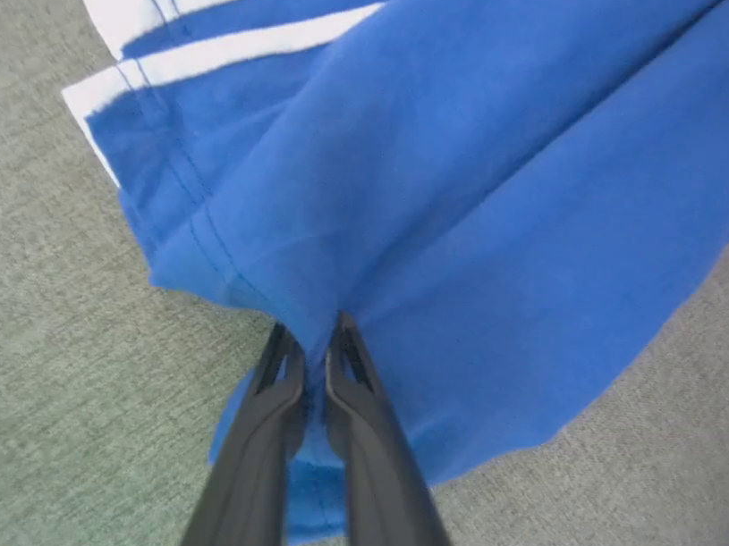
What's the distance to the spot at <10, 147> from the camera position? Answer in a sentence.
From where the picture was taken, the spot at <10, 147> is about 123 millimetres away.

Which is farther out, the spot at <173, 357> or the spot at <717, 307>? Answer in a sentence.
Between the spot at <173, 357> and the spot at <717, 307>, the more distant from the lens is the spot at <717, 307>.

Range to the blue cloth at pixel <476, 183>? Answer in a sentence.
The photo places the blue cloth at pixel <476, 183> at a depth of 123 millimetres.

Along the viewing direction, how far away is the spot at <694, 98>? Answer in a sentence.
The camera sees the spot at <694, 98> at a depth of 141 millimetres.

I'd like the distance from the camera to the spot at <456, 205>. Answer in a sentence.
From where the picture was taken, the spot at <456, 205> is about 122 millimetres away.

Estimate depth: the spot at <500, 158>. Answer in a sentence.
The spot at <500, 158> sits 126 millimetres from the camera.

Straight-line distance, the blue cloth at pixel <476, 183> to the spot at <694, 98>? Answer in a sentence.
The blue cloth at pixel <476, 183> and the spot at <694, 98> are 81 millimetres apart.

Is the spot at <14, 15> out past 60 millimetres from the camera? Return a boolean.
True

